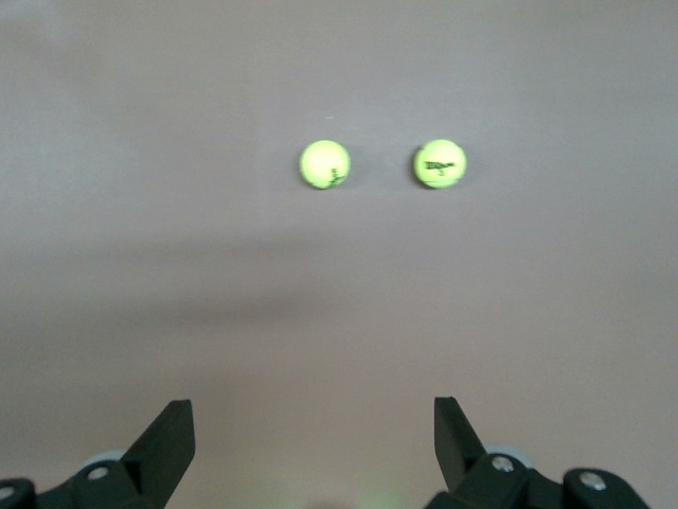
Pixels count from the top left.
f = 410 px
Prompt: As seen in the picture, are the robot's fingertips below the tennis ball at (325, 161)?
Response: Yes.

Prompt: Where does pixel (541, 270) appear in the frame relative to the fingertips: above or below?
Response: Pixel (541, 270) appears above the fingertips in the frame.

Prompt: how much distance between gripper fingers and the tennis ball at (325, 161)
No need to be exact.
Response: About 448 mm from the tennis ball at (325, 161).

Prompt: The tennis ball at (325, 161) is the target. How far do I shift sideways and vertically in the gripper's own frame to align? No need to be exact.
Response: It's 7 mm to the left and 143 mm up.

